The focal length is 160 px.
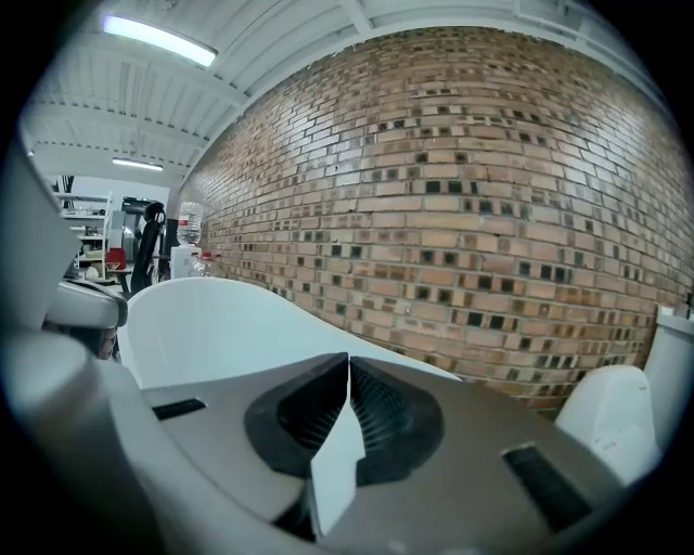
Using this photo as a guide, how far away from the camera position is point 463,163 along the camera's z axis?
0.415 meters

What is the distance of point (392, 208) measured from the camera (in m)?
0.540

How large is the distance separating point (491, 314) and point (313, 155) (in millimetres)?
983

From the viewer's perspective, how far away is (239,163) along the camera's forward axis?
1095 mm

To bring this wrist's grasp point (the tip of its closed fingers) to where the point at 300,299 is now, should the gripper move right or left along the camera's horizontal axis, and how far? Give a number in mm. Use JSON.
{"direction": "left", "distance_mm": 215}

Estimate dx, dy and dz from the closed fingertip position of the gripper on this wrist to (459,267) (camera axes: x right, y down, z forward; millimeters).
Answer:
(352, -69, 341)

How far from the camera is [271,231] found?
2.782 feet

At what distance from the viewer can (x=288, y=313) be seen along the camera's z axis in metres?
0.731

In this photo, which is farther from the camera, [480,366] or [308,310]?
[308,310]

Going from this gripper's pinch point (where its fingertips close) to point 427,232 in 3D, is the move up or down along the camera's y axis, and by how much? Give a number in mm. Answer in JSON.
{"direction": "up", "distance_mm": 181}

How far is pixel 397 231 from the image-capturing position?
0.536 m

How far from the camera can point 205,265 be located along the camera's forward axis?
911 millimetres

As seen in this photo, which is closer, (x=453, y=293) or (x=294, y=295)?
(x=453, y=293)

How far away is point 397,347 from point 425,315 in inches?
6.15

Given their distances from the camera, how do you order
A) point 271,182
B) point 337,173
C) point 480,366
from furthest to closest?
point 271,182 > point 337,173 > point 480,366

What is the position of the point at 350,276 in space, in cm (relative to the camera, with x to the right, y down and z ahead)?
(1.2, 1.8, 62.6)

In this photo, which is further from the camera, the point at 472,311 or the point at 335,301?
the point at 335,301

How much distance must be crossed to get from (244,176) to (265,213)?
514 millimetres

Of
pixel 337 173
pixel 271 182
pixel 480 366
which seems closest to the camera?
pixel 480 366

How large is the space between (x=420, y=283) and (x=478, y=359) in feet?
1.082

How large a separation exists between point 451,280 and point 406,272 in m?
0.148

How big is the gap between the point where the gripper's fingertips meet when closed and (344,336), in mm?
533

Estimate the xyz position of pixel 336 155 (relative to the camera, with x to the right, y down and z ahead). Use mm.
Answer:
(-49, -521, 637)

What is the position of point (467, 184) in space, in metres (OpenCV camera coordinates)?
(0.386, -0.281, 0.417)

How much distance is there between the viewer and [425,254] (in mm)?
495

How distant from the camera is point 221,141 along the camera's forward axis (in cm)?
142.3

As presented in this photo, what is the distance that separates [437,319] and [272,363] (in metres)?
0.751
